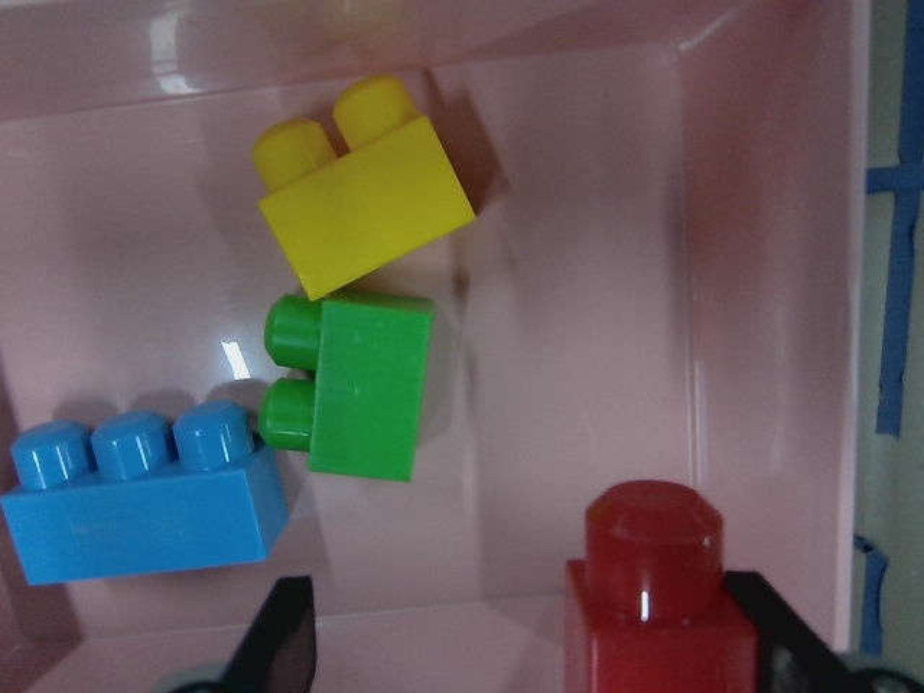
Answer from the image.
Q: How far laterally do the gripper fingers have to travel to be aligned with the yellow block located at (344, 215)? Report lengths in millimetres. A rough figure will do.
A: left 52
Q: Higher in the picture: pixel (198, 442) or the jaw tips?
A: pixel (198, 442)
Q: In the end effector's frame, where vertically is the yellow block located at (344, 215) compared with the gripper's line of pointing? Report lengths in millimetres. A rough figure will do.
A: up 94
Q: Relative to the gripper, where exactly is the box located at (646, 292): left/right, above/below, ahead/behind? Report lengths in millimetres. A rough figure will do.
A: right 56, then up 69, then forward 104
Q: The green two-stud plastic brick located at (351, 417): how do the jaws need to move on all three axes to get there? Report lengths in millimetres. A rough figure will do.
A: left 52, then up 26, then forward 75
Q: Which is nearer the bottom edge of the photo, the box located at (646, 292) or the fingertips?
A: the fingertips
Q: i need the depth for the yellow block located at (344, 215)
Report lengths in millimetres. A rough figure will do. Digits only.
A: 218
